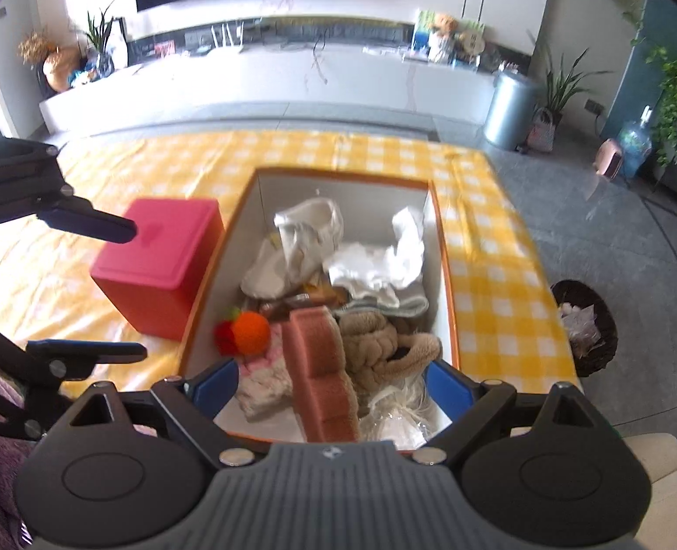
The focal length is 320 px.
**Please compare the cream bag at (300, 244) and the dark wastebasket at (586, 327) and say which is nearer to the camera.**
cream bag

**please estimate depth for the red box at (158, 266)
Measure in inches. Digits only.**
10.0

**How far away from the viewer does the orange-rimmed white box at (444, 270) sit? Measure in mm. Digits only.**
282

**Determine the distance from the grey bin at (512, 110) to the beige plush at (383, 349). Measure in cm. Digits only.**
160.9

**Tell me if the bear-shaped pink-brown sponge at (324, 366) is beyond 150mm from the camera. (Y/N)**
Y

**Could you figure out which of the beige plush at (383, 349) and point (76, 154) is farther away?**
point (76, 154)

